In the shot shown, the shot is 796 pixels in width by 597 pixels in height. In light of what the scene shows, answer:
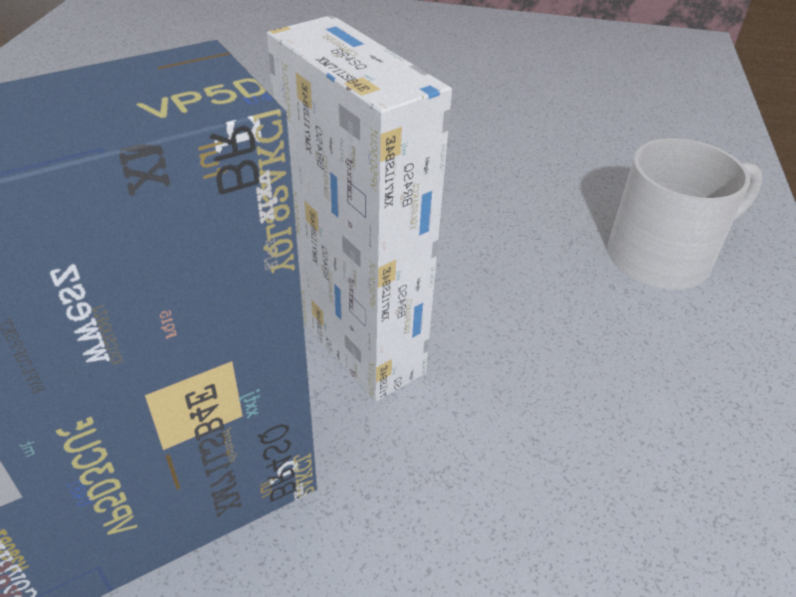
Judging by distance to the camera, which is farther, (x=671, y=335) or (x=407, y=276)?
(x=671, y=335)

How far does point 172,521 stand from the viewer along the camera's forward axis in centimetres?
32.6

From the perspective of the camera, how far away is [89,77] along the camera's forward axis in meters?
0.236

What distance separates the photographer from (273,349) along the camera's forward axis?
0.291 meters

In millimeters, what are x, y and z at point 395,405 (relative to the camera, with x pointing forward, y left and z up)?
(420, 1, -63)

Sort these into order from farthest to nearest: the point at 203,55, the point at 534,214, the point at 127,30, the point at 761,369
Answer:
1. the point at 127,30
2. the point at 534,214
3. the point at 761,369
4. the point at 203,55

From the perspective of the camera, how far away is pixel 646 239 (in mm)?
486

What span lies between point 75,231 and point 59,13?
2.411ft

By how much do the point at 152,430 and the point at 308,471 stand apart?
10.1 centimetres

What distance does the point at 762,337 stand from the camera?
47.1 cm

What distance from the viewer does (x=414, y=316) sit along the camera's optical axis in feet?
1.292

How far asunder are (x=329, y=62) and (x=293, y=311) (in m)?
0.119

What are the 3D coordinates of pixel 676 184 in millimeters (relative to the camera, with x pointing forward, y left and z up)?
(527, -206, 84)

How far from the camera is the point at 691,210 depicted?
0.457 metres

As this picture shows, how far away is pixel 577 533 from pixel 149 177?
274 millimetres

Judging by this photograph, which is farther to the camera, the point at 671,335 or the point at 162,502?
the point at 671,335

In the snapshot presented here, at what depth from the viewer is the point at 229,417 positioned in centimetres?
30.2
